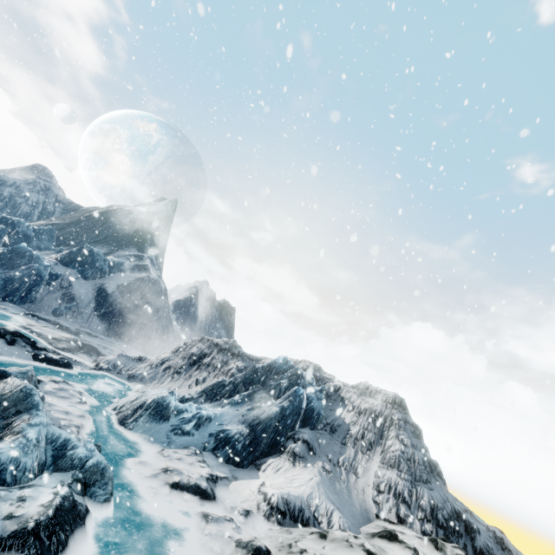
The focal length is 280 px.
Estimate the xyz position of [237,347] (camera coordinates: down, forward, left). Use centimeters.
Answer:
(550, 2184, 317)

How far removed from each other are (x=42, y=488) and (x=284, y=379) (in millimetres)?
12543

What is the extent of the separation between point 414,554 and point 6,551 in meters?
8.89

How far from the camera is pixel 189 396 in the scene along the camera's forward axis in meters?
14.7

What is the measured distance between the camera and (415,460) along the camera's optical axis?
12234 millimetres

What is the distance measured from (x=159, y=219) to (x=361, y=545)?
6876 centimetres

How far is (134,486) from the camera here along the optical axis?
7.14 meters

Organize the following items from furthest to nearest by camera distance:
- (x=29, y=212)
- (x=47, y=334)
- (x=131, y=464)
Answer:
(x=29, y=212)
(x=47, y=334)
(x=131, y=464)

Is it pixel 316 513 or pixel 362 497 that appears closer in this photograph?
pixel 316 513

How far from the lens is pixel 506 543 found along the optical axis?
38.5 feet

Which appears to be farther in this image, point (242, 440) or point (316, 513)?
point (242, 440)

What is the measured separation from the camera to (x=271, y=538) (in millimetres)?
7035

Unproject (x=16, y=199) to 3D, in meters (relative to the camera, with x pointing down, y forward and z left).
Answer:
(-20.59, 72.81, 68.38)

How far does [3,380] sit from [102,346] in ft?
69.5

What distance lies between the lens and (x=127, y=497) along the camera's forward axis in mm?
6723

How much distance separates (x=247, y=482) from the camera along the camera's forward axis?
31.6 ft

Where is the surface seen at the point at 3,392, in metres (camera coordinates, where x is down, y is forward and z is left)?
(2.66, 6.42, 6.33)

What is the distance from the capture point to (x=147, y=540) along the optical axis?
575cm

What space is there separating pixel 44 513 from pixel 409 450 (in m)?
13.4

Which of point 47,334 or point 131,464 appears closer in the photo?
point 131,464

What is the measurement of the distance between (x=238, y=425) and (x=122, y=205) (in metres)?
65.1

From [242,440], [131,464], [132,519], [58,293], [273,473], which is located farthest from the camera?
[58,293]

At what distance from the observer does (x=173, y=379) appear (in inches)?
741
